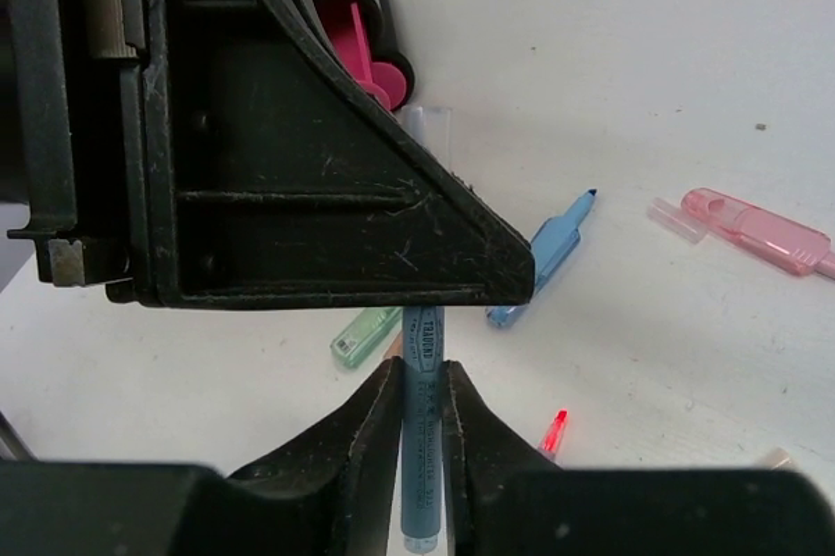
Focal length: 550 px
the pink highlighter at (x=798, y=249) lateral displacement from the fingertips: 20.2 centimetres right
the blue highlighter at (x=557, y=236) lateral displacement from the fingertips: 8.0 centimetres right
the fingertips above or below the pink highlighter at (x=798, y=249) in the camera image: below
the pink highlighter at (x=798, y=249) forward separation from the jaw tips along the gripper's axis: 13.7 centimetres
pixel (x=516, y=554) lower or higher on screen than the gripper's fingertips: lower
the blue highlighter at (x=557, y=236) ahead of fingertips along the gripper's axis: 18.8 centimetres
